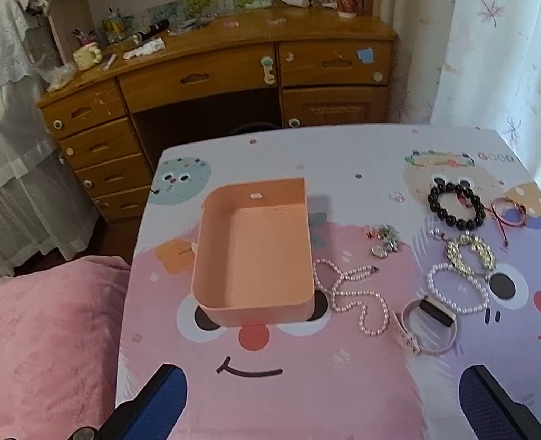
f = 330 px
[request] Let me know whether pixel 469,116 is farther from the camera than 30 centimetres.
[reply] yes
